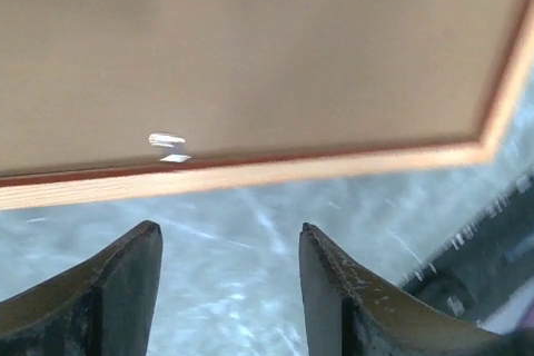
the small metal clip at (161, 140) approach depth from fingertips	93 mm
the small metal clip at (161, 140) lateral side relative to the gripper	left
